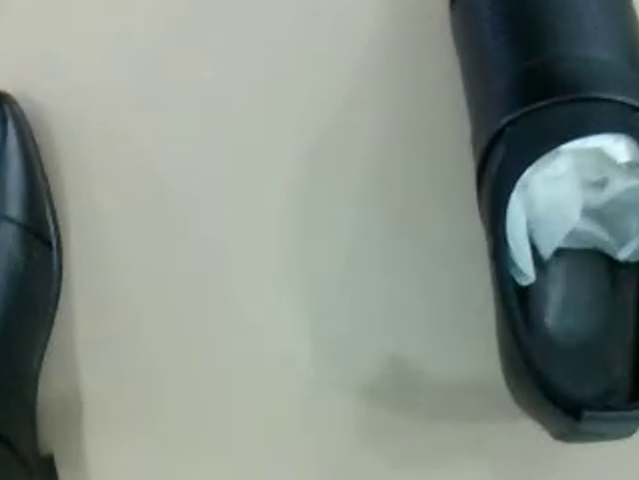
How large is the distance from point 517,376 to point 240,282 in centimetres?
14.8

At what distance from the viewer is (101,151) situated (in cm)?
36.9

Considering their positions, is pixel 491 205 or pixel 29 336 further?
pixel 29 336

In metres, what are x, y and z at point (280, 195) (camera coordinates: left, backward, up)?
(0.019, -0.351, 0.021)

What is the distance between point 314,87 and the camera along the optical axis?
350 millimetres

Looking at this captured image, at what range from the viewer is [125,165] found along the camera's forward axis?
36.6 cm

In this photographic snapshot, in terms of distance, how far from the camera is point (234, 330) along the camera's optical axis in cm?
35.3

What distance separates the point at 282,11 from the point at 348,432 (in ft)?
0.690

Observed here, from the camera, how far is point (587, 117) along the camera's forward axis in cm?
23.6

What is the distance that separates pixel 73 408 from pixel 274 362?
11.6 centimetres

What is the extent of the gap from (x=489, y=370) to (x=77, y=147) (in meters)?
0.239

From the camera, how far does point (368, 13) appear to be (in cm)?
34.6

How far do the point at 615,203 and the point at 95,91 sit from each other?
264 millimetres

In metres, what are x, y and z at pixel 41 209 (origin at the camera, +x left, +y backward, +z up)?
(0.141, -0.352, 0.017)

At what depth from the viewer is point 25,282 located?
33.8cm

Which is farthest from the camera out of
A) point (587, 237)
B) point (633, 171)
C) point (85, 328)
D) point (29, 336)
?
point (85, 328)

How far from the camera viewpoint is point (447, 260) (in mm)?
335

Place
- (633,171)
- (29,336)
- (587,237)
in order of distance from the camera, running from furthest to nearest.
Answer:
(29,336), (587,237), (633,171)

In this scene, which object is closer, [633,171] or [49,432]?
[633,171]

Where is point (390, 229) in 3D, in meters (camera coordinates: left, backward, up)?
(-0.033, -0.341, 0.005)

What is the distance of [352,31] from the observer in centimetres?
34.7

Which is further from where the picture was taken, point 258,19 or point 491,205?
point 258,19

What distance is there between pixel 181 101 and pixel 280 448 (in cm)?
18.0
